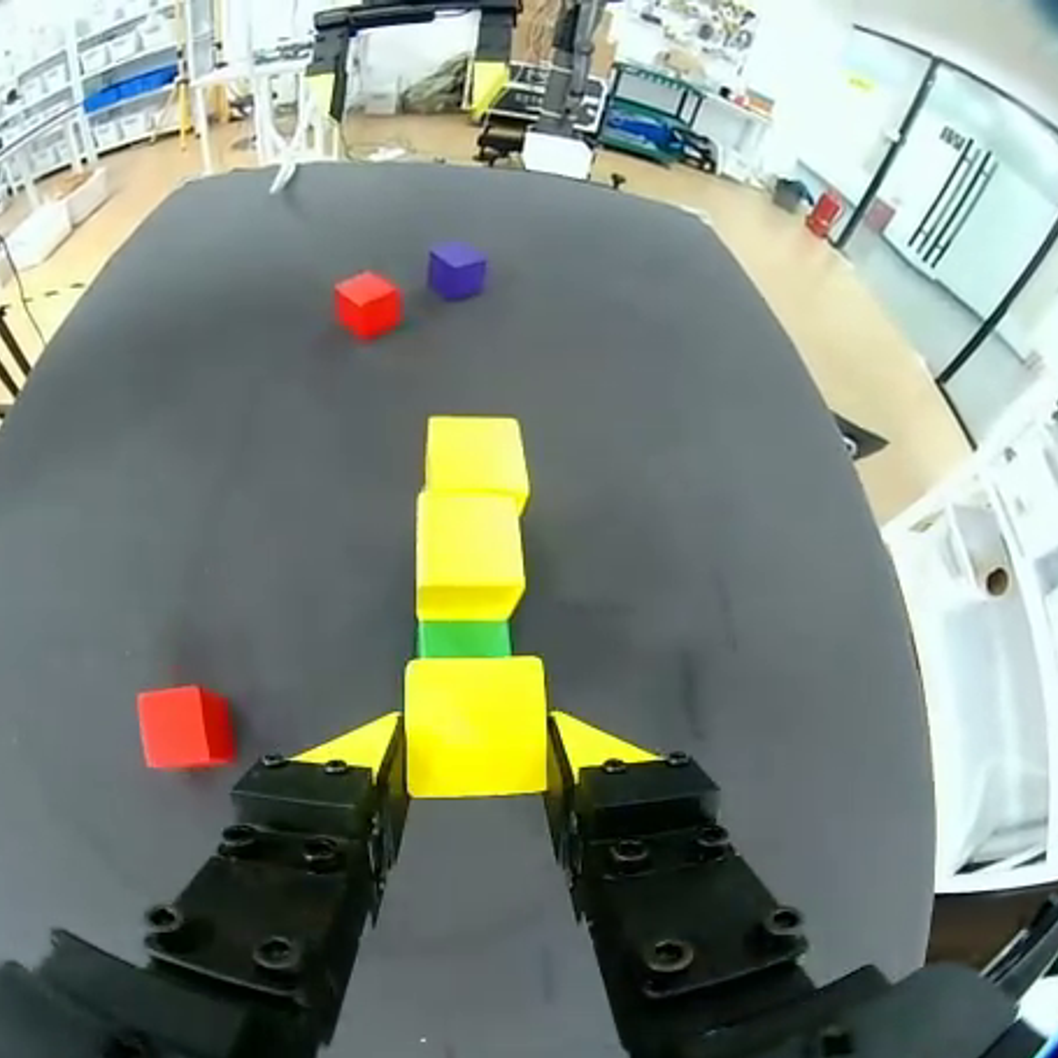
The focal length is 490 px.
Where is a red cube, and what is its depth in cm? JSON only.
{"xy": [187, 719], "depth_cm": 15.1}
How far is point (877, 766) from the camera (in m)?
0.202
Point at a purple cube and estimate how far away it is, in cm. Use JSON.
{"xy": [456, 266], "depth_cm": 30.2}
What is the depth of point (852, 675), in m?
0.227
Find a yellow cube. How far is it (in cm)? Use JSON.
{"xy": [470, 710], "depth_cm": 10.9}
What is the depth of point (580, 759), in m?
0.089
